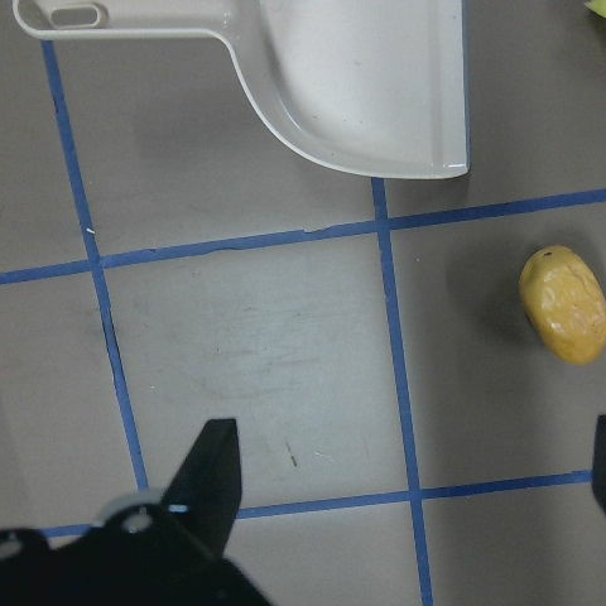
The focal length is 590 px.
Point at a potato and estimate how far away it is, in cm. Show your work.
Pixel: (564, 304)
Opposite edges: (535, 253), (597, 356)
Size in pixels = √((597 - 535)² + (356 - 253)²) = 120 px
Real size ≈ 8.9 cm
Distance from the camera = focal length × real size / size in pixels = 590 × 8.9 / 120 = 43.8 cm
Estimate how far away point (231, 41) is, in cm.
42.1
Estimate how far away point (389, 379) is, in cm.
48.7
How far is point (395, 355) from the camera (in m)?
0.486
